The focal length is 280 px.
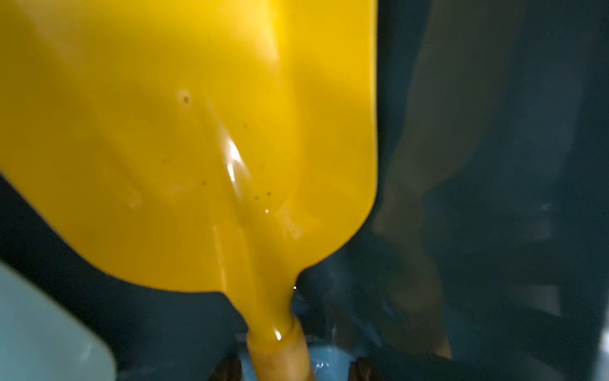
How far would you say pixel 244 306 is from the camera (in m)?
0.078

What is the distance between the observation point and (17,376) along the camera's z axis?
6.6cm

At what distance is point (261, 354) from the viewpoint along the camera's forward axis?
0.079 meters

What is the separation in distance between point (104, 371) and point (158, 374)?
1.6cm

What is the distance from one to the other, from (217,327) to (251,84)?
0.068 metres

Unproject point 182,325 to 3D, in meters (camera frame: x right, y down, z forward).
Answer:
(-0.037, 0.038, 0.082)

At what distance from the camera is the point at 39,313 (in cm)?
6.4

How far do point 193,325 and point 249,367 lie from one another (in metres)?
0.025

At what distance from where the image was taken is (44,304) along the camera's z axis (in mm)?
64

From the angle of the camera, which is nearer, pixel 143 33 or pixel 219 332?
pixel 143 33

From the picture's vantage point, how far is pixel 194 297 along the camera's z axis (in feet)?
0.265

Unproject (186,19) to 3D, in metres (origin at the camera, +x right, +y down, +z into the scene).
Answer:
(-0.023, -0.030, 0.056)

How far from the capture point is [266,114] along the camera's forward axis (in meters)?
0.067

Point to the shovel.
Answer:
[154,134]

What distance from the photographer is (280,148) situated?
2.80 inches

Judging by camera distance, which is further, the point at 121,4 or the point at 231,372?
the point at 231,372

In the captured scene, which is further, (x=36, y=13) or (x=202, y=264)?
(x=202, y=264)

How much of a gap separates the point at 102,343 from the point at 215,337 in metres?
0.030
